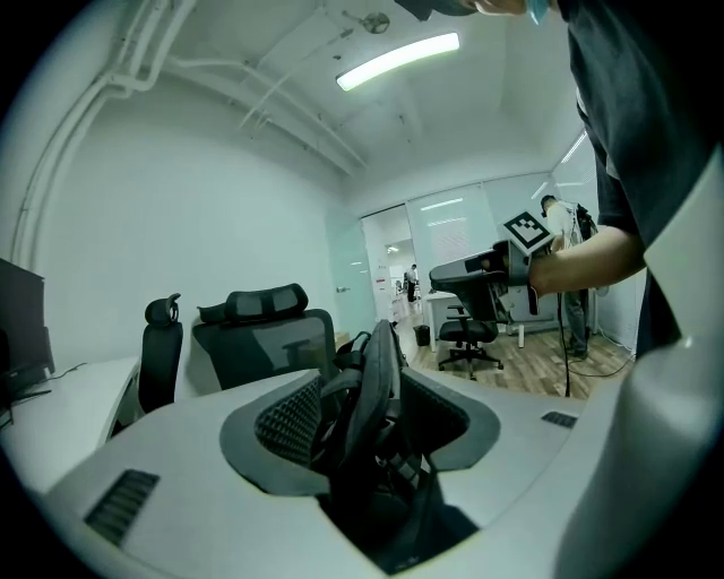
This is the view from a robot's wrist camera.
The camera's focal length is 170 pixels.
Tell me the distance from the viewpoint to the point at 351,152. Tell me briefly.
Maybe 277 cm.
For my depth test, please say which of the point at 291,288 and the point at 372,286 is the farther object. Answer in a sentence.
That would be the point at 372,286.
Let me check the distance from the point at 351,152 to the point at 290,189. Tell me briefly.
Roughly 157 cm.
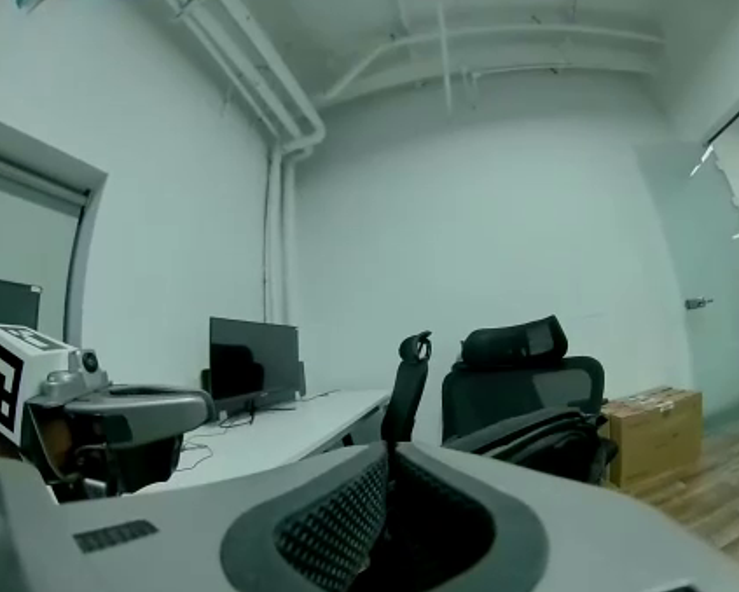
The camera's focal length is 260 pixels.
Tell me the distance from the viewpoint to the point at 460,227. Tell me briefly.
Maybe 192 cm.
For my depth test, please say which of the point at 196,299 and the point at 339,285 is the farther object. Answer in a sentence.
That would be the point at 339,285.
Let me check the distance from the point at 407,102 to the point at 196,299. Tell me briefly.
Roughly 251 cm.
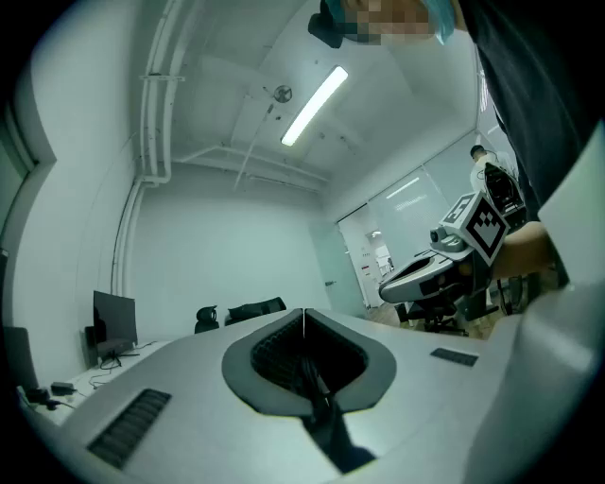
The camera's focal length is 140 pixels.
Tell me the distance from the viewpoint to the point at 311,260. Tell me briefly.
Maybe 302 cm.
For my depth test, please say which of the point at 184,318 and the point at 219,280 is the farther object. Answer in a sentence.
That would be the point at 219,280.
Let me check the distance from the point at 219,280 to the point at 178,217. Tell me briefly.
Roughly 112 cm.
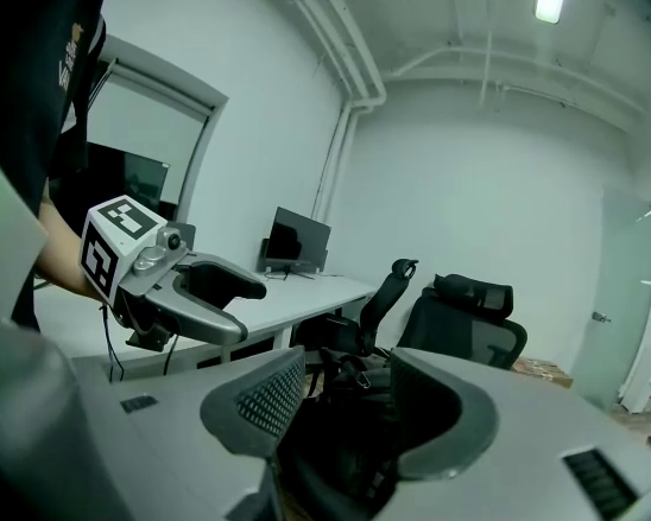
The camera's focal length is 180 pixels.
Tell me the distance from the viewpoint to the point at 418,177. Tell me briefly.
Maybe 164 cm.
For my depth test, please say which of the point at 406,264 and the point at 402,223 is the farther object. Answer in a sentence.
That would be the point at 402,223.
Let me check the distance from the point at 406,264 to the point at 418,177. Tell me briefly.
Roughly 108 cm.
